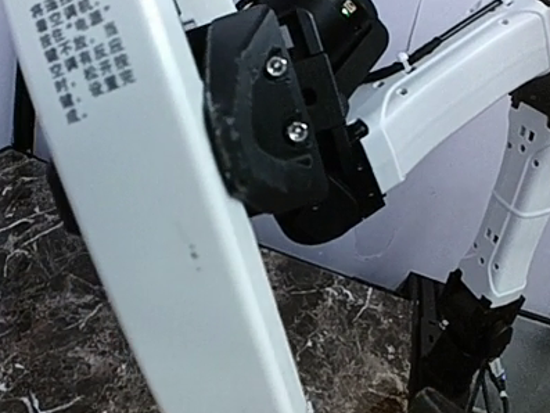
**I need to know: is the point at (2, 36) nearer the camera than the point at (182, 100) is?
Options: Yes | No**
No

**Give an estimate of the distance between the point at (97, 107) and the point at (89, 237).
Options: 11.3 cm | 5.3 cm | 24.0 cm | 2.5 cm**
2.5 cm

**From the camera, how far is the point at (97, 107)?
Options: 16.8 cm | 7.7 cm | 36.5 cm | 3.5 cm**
7.7 cm

